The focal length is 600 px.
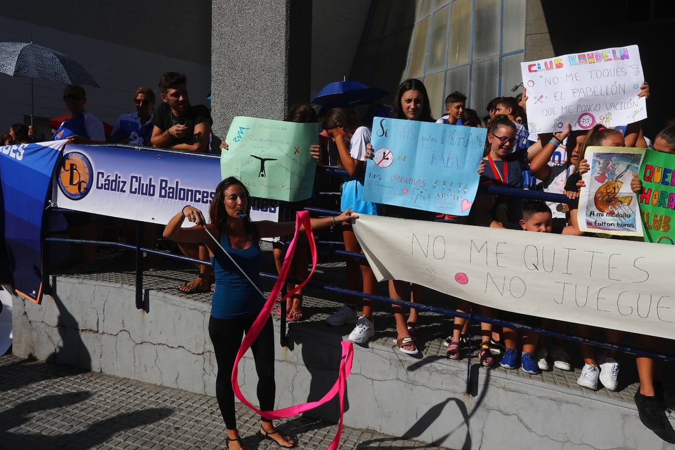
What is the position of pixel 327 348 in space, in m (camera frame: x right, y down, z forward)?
(-0.08, 0.93, 4.50)

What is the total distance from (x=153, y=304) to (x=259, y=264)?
5.24 feet

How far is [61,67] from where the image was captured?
7494mm

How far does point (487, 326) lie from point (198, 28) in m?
17.4

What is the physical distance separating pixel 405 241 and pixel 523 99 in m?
2.47

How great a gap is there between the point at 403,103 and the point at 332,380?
2.18 meters

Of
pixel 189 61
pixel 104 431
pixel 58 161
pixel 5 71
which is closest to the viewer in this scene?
pixel 104 431

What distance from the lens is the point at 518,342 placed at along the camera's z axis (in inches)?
168

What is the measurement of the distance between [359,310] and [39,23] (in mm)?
13900

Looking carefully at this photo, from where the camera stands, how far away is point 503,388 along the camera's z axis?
3967 mm

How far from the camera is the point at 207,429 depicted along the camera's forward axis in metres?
4.40

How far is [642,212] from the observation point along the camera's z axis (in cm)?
366

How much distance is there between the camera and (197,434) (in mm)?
4318

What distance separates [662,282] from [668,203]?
54 cm

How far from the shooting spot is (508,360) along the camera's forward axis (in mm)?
4080

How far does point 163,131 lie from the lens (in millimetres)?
5525

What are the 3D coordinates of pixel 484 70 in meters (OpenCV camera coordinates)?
(3.61, -3.79, 14.64)

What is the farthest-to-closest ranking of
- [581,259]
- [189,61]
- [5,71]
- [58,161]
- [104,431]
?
[189,61], [5,71], [58,161], [104,431], [581,259]

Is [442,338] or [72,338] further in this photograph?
[72,338]

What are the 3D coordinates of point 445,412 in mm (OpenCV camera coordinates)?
(749, 1300, 4131)

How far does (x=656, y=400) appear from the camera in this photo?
11.8ft

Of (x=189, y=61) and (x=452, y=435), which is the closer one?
(x=452, y=435)

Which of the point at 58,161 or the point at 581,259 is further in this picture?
the point at 58,161
